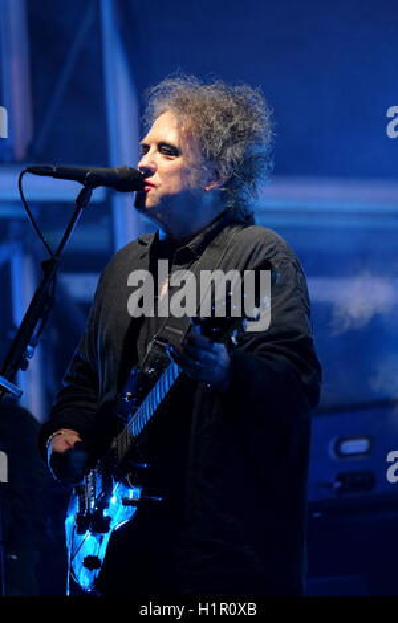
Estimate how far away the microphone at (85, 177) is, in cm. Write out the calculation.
Edge pixels: (26, 172), (144, 174)
True size parallel to the image plane ≈ 30.9 cm
Apparent size = √((144 − 26)² + (174 − 172)²) = 118 px
Focal length ≈ 1780 px
Depth = focal length × true size / apparent size = 1780 × 30.9 / 118 = 466.1 cm
